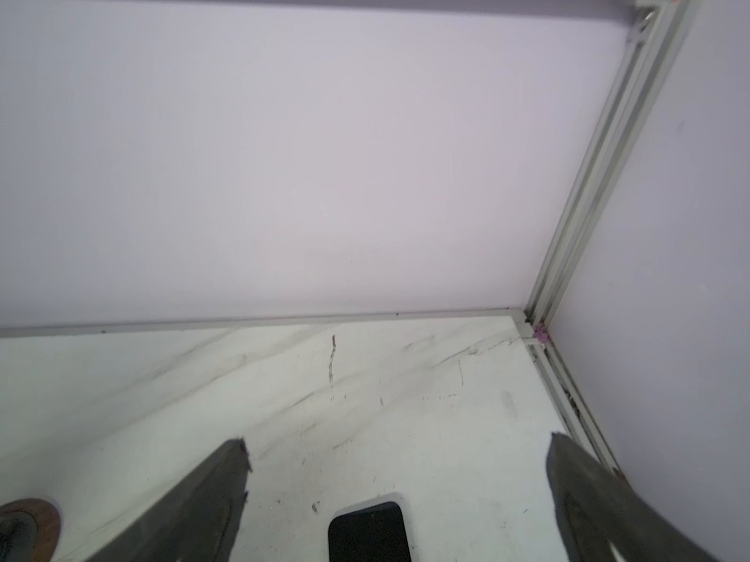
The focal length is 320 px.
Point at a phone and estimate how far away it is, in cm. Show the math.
Location: (368, 535)
Opposite edges: (328, 531), (406, 531)
Apparent size = 406 - 328 = 78 px
True size ≈ 7.1 cm
Depth = focal length · true size / apparent size = 320 · 7.1 / 78 = 29.1 cm
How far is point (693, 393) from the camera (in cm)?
29.6
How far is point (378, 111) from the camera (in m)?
0.339
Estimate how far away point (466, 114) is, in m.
0.348
